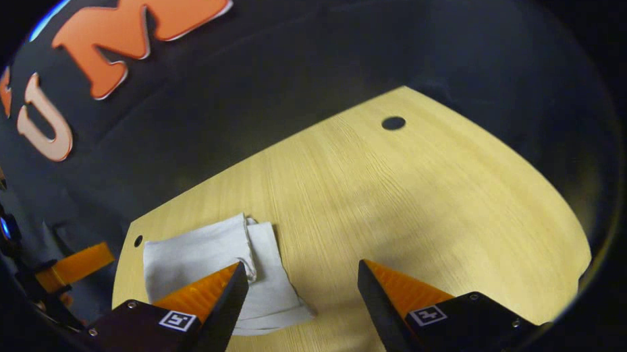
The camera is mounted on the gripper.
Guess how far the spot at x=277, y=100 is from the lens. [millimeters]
From the lens, the spot at x=277, y=100 is about 467 millimeters away.
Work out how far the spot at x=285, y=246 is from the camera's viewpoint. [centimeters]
The depth of the spot at x=285, y=246 is 33.2 centimeters.
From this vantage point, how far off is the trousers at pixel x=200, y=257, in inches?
The camera is separated from the trousers at pixel x=200, y=257 by 13.1 inches.
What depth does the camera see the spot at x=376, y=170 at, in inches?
Along the camera's viewing axis, the spot at x=376, y=170 is 14.8 inches out.
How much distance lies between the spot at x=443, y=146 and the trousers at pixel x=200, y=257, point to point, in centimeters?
The estimated distance from the trousers at pixel x=200, y=257 to the spot at x=443, y=146 is 50.5 centimeters.
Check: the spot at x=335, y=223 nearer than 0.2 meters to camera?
no
